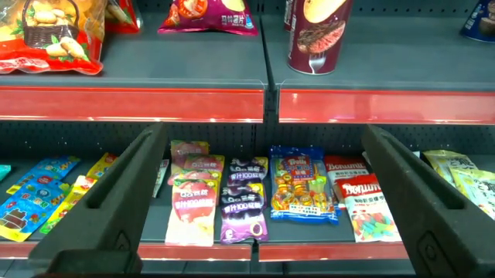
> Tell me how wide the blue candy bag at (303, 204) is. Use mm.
Just about 152 mm.
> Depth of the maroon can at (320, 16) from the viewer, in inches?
Close to 11.3 in.
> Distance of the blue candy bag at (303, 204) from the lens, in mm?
631 mm, roughly.
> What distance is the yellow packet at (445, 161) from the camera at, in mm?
Roughly 776 mm from the viewpoint.
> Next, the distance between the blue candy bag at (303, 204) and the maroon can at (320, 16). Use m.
Just about 0.457 m.
